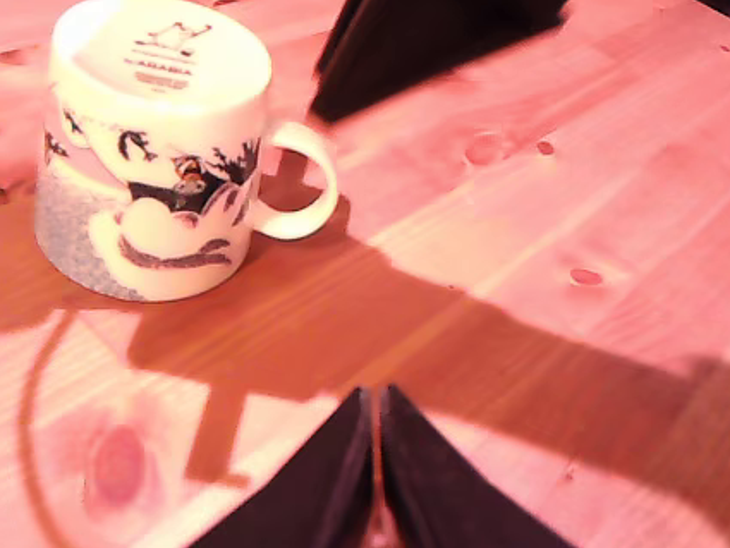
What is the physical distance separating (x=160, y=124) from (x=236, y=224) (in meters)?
0.057

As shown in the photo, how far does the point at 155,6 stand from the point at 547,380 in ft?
0.687

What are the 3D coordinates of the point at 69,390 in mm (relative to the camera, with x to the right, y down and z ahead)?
(-96, 38, 254)

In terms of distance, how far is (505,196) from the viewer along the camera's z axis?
40.4 cm

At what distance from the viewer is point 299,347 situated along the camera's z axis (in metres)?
0.294

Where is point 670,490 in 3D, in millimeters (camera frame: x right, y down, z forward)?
(114, 81, 296)

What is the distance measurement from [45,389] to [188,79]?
11.1 centimetres

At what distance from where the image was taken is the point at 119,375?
10.37 inches

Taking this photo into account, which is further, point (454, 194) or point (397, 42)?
point (454, 194)

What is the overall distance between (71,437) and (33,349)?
0.036 m

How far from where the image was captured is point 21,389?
25.0cm

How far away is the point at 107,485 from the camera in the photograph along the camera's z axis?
0.236 m

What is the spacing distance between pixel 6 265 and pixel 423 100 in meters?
0.256

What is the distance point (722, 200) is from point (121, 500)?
38.3cm

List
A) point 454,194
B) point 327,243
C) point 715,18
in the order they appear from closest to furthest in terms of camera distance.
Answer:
point 327,243
point 454,194
point 715,18

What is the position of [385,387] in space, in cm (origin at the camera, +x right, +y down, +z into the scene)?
(0.8, 4.2, 29.1)

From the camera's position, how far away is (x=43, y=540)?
8.67 inches

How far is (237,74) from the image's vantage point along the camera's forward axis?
0.873 feet

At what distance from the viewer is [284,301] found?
0.308 m

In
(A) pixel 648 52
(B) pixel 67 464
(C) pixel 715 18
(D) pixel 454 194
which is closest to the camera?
(B) pixel 67 464

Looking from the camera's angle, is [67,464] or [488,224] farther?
[488,224]

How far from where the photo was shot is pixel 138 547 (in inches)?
8.91

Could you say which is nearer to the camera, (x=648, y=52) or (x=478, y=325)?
(x=478, y=325)
